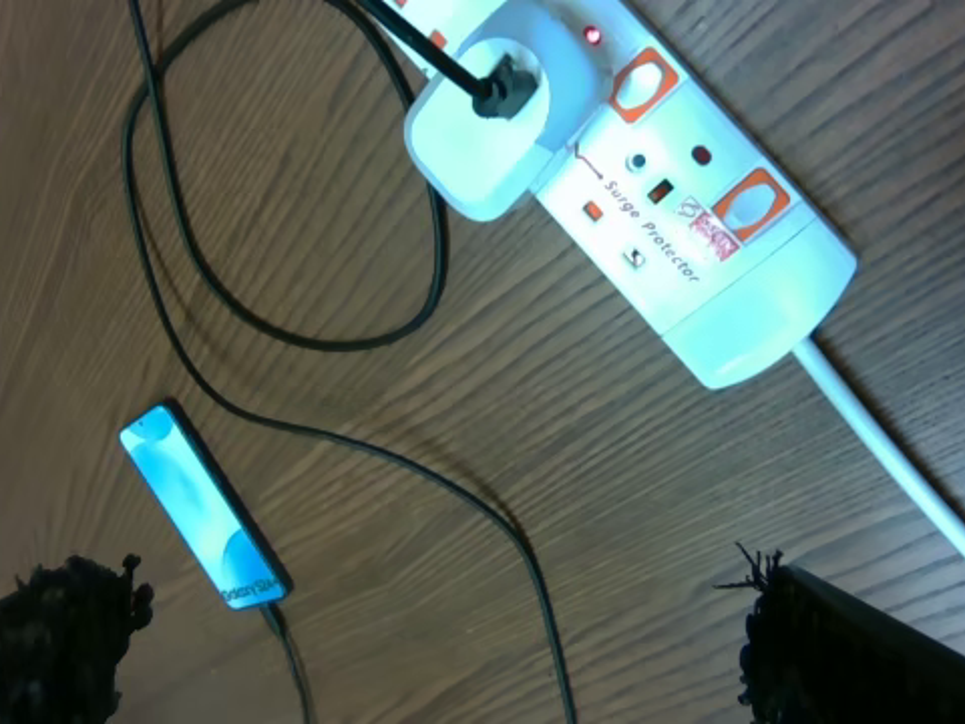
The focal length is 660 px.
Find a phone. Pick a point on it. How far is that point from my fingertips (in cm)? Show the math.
Where the fingertips would meet: pixel (445, 599), depth ≈ 9.5 cm
Phone: pixel (200, 501), depth ≈ 45.1 cm
Forward = object depth − fingertip depth = 45.1 − 9.5 = 35.6 cm
Right of the fingertips ≈ -17.1 cm
Down from the fingertips ≈ 6.4 cm
Straight-line distance = √(forward² + right² + down²) = √(35.6² + (-17.1)² + 6.4²) = 40.0 cm
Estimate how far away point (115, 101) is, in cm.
36.4
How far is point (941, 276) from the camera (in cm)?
21.6
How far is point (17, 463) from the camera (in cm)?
58.2
